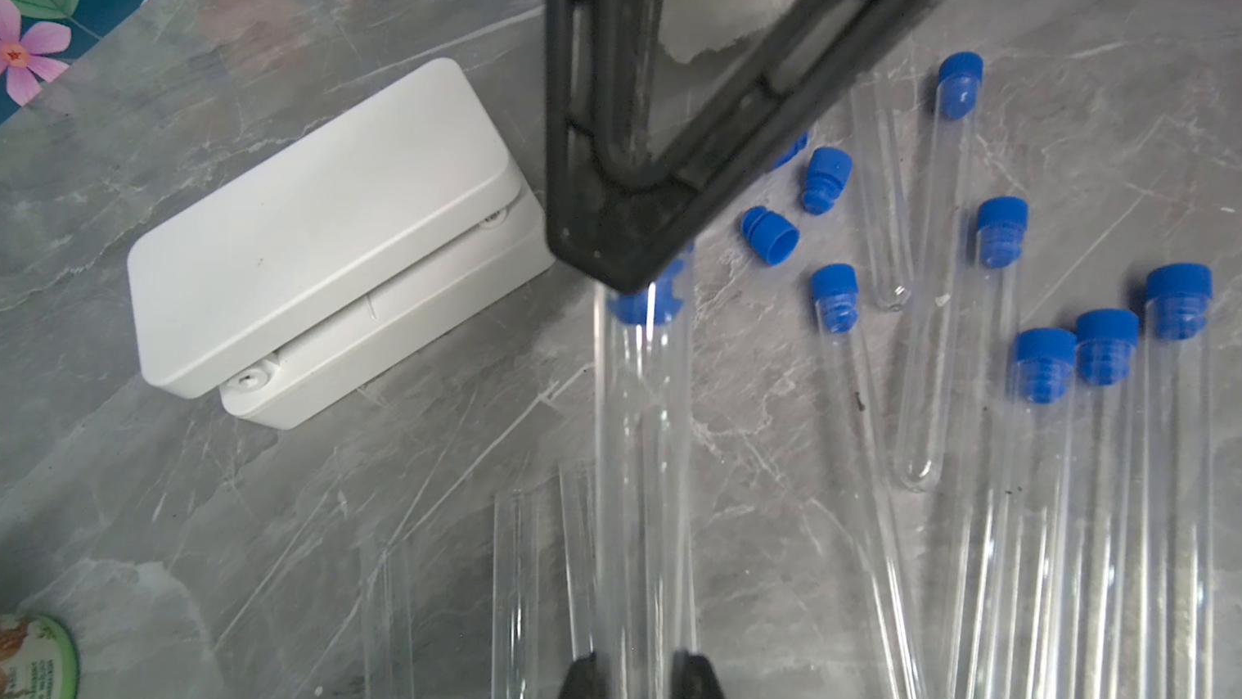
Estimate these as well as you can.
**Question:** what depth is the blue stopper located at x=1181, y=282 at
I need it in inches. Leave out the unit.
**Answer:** 6.8

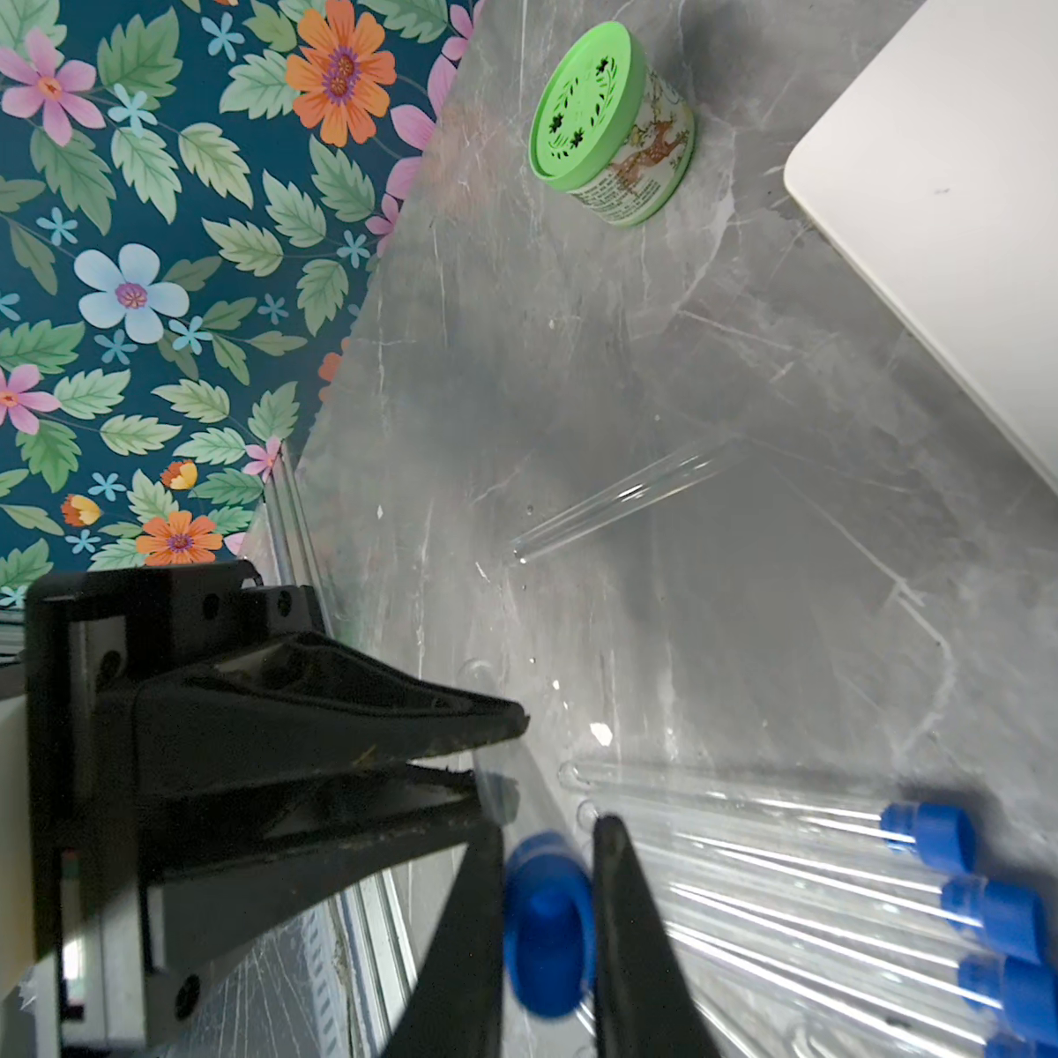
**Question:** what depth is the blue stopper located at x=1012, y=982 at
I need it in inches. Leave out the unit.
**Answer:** 5.6

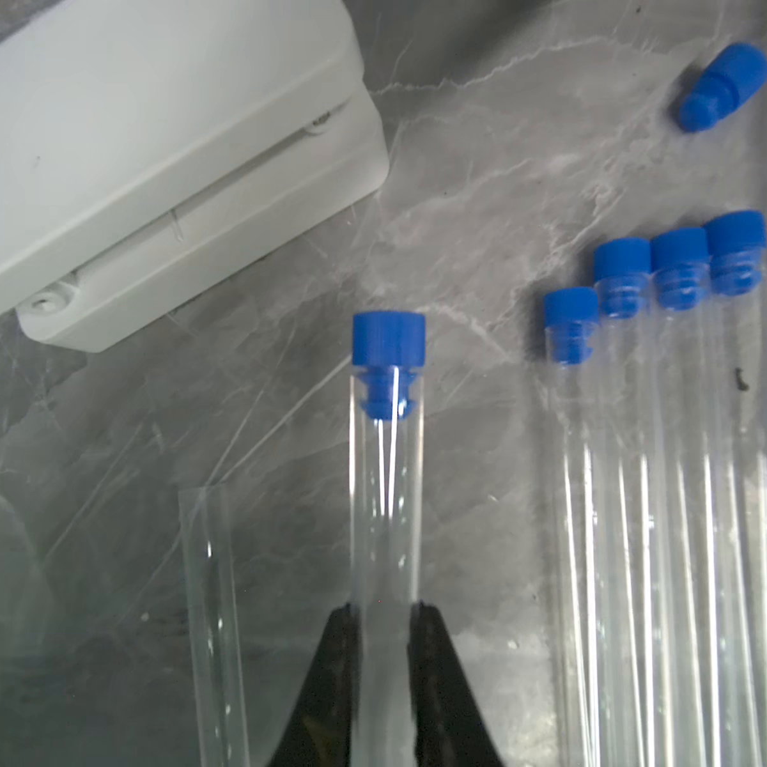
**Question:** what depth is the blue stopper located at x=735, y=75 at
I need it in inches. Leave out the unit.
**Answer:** 5.1

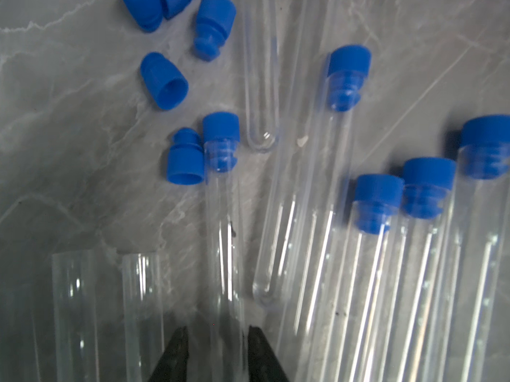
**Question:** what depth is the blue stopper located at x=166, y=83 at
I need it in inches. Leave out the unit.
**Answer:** 3.9

